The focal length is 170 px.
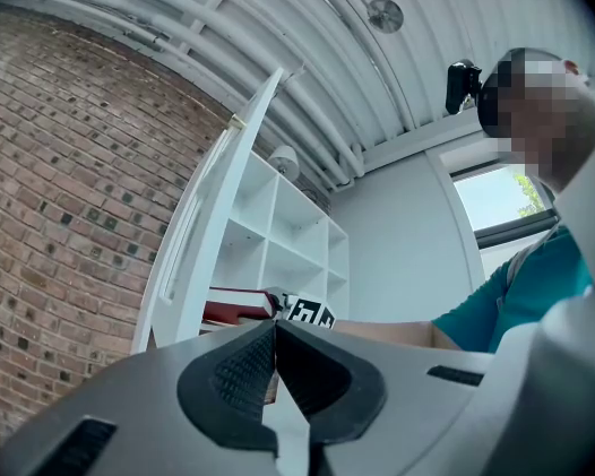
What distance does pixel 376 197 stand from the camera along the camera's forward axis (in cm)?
149.8

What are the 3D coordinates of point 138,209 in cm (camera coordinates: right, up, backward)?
(-58.8, 11.0, -47.4)

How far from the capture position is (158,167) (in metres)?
0.557

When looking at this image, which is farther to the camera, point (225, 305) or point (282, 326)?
point (225, 305)

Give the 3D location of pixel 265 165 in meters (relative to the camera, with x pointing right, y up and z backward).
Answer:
(-0.128, 0.301, -0.666)

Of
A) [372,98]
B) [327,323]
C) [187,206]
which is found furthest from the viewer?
[372,98]

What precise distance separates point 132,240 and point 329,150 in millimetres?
1739

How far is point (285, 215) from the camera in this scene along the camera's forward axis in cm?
97.6

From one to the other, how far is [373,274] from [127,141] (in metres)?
1.660

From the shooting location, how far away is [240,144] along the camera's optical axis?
0.177 metres

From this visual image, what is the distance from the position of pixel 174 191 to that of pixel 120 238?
295 millimetres

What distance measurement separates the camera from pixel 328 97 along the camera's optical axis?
46.39 inches

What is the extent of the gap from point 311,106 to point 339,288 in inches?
45.01

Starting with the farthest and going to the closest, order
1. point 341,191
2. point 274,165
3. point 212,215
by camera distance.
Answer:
point 341,191
point 274,165
point 212,215

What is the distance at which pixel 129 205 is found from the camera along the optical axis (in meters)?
0.449

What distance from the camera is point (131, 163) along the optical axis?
46.3cm

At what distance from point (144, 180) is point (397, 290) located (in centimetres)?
156.1

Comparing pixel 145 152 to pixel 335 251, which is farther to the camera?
pixel 335 251

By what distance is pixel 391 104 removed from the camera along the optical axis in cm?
116.1

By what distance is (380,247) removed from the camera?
4.285 feet

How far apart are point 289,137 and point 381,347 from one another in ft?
4.398

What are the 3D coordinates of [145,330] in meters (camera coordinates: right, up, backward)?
(-0.311, -0.198, -0.246)
